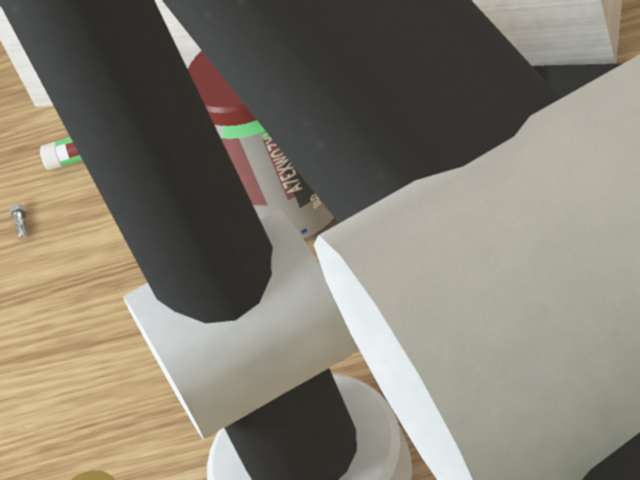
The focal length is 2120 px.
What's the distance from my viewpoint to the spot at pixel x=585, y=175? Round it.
The camera is 18 inches from the spot at pixel x=585, y=175.

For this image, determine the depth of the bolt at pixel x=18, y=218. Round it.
It's 52 inches away.

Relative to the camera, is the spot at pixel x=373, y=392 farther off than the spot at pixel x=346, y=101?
yes

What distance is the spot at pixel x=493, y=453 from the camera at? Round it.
18 inches.

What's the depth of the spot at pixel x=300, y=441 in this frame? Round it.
That's 41 inches.

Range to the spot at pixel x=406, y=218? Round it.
Approximately 18 inches.

